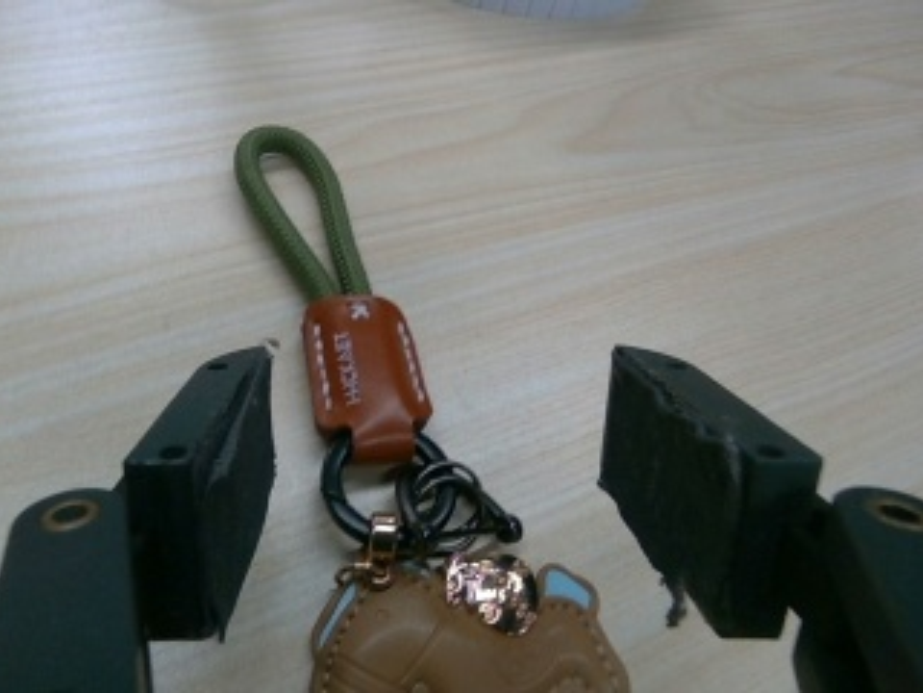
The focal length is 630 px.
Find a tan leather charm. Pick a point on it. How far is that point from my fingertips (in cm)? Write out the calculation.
Where the fingertips would meet: at (442, 388), depth ~ 11.4 cm
Tan leather charm: at (364, 376), depth ~ 13.1 cm
Ahead = object depth - fingertip depth = 13.1 - 11.4 = 1.7 cm
Right of the fingertips ~ -1.5 cm
Down from the fingertips ~ -0.1 cm
Straight-line distance = sqrt(ahead**2 + right**2 + down**2) = sqrt(1.7**2 + (-1.5)**2 + (-0.1)**2) = 2.3 cm
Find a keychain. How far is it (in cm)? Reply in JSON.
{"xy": [442, 622], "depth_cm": 11.0}
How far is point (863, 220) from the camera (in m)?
0.211
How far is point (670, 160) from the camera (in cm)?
21.4
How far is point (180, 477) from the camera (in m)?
0.067
